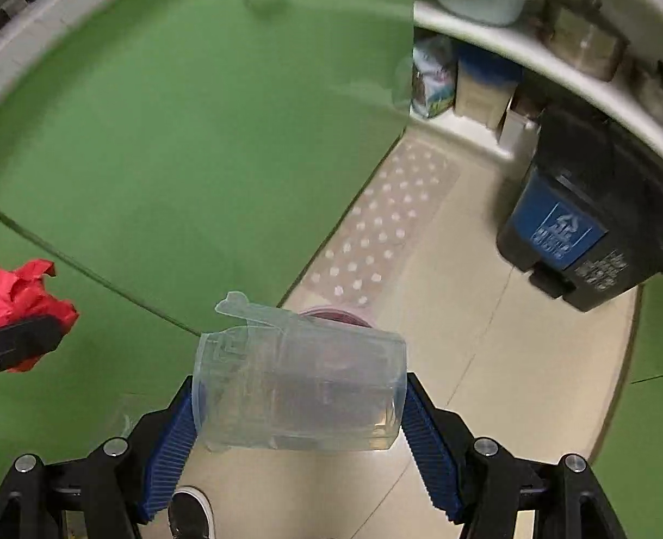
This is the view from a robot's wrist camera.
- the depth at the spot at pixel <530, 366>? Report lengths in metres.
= 0.700
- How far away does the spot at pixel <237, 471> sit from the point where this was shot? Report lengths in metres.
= 0.664
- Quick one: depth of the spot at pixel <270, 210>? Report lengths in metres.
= 0.535
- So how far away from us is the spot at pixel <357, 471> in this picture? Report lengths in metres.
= 0.648
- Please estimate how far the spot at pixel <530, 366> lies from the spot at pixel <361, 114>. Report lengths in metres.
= 0.703
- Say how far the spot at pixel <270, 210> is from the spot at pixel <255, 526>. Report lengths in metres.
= 0.705
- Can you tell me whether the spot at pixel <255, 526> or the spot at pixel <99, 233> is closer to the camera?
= spot at pixel <99, 233>
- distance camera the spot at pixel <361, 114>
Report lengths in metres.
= 0.655
